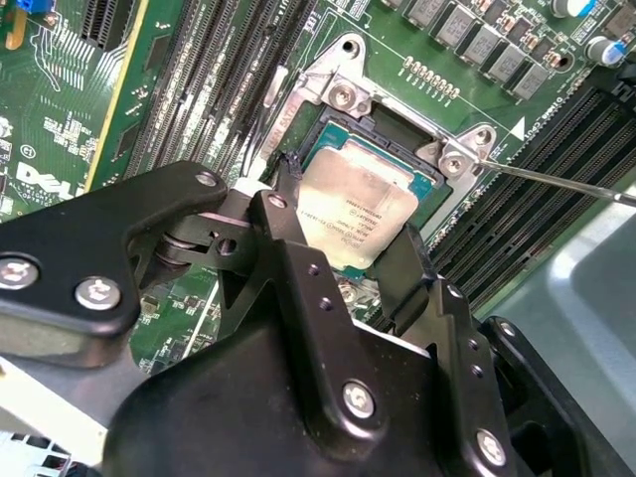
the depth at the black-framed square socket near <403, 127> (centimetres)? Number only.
13.7
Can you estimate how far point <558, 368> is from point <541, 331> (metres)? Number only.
0.017
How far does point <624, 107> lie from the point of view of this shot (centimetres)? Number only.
12.8
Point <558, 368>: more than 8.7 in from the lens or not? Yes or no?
no
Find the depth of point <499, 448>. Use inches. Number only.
2.8
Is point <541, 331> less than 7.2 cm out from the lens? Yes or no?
no
